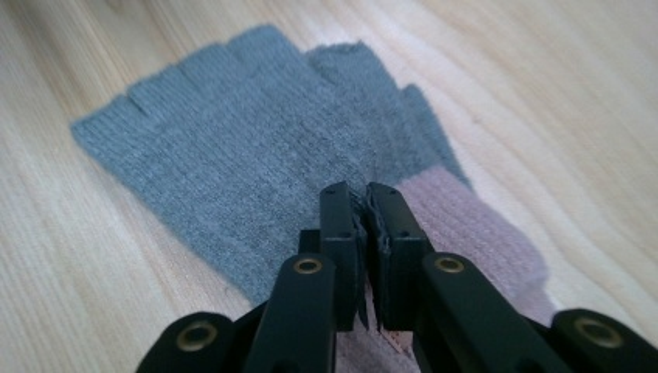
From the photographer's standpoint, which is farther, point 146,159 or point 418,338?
point 146,159

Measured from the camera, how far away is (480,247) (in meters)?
0.121

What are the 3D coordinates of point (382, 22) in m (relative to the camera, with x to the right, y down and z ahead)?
(0.026, -0.079, 0.162)

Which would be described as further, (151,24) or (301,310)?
(151,24)

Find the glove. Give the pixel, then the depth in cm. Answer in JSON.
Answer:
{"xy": [247, 156], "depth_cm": 12.2}

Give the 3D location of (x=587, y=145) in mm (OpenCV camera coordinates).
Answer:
(120, -19, 155)

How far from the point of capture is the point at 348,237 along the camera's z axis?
77 millimetres

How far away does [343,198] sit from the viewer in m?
0.094

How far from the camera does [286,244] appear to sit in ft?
0.370

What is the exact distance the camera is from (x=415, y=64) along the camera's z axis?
15.8 centimetres

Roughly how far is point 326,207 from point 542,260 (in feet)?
0.325

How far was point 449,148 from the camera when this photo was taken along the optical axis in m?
0.150

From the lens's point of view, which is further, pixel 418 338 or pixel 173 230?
pixel 173 230

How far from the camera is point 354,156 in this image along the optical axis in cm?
12.3

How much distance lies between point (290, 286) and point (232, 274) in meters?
0.054

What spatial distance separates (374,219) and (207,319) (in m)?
0.046

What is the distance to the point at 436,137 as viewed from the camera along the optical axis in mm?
149

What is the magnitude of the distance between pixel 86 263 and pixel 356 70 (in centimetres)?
13.2
